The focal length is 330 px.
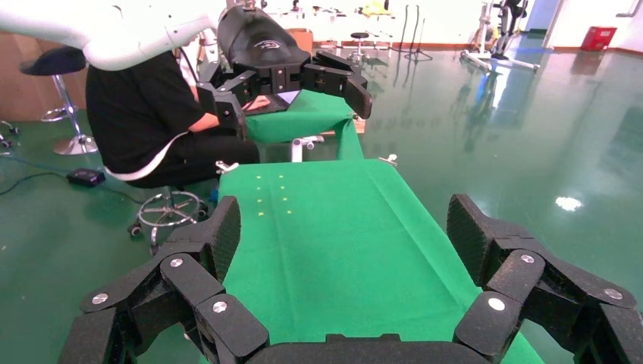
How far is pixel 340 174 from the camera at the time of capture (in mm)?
1081

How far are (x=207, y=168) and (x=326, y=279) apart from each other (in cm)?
81.2

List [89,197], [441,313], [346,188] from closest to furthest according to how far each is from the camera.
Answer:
1. [441,313]
2. [346,188]
3. [89,197]

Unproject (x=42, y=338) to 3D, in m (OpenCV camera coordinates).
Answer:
(-0.954, 0.520, 1.114)

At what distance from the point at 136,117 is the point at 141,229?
66.1cm

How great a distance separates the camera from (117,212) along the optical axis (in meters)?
1.674

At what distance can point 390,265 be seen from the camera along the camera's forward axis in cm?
73.8

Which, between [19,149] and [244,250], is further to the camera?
[19,149]

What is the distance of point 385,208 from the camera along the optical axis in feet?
3.012

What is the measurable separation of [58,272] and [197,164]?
752 millimetres

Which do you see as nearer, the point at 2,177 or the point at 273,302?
the point at 273,302

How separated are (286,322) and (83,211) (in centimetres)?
158.8

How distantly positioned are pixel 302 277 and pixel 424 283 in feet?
0.841

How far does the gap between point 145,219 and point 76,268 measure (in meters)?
0.346

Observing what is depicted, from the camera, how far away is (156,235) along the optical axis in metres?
1.516

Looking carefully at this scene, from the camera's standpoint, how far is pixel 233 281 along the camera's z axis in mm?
687

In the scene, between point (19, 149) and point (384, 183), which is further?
point (19, 149)

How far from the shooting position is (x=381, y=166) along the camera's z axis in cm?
111.9

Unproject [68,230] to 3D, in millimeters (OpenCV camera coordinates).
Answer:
(-1217, 216, 1562)

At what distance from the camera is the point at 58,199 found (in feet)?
5.844

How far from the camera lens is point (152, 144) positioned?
118.5 centimetres

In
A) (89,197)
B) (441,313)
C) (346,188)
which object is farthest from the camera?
(89,197)

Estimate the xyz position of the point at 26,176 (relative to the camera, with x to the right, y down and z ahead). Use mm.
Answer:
(-1802, -57, 1983)
